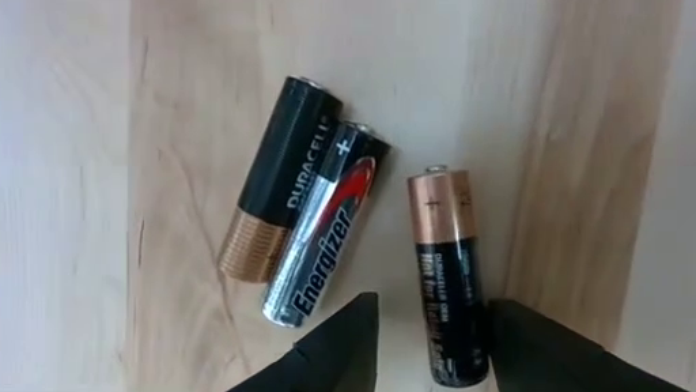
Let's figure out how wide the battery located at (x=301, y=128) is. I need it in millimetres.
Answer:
12 mm
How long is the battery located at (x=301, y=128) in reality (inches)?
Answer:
1.7 in
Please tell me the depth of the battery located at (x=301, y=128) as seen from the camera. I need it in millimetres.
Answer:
85 mm
